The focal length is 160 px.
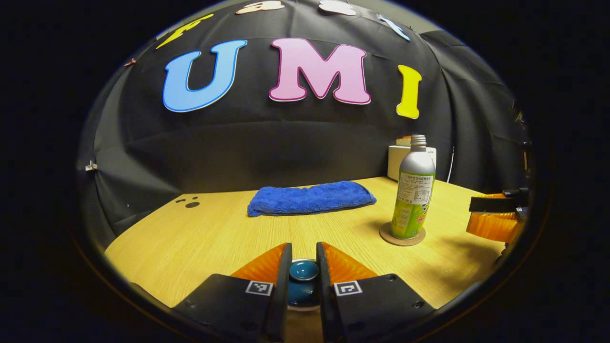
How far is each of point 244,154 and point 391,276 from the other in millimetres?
524

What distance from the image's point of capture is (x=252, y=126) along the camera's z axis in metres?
0.453

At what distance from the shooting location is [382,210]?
0.356 metres

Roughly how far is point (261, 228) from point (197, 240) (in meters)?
0.154

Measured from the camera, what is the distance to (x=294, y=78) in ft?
1.323

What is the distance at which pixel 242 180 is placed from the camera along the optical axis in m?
0.534

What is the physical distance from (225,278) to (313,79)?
1.836ft

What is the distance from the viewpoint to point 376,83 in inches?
18.01

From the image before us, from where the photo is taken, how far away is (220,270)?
162mm

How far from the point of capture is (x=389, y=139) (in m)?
0.582

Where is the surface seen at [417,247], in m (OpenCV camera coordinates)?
(0.184, 0.140, 0.181)

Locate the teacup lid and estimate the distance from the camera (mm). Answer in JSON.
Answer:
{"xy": [303, 270], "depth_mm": 104}

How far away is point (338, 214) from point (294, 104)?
1.302ft

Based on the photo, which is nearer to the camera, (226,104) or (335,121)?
(226,104)

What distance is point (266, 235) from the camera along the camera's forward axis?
28.4 centimetres

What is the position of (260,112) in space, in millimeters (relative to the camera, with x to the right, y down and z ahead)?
(-151, -224, 438)

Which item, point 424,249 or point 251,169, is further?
point 251,169

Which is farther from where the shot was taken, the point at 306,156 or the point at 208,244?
the point at 306,156
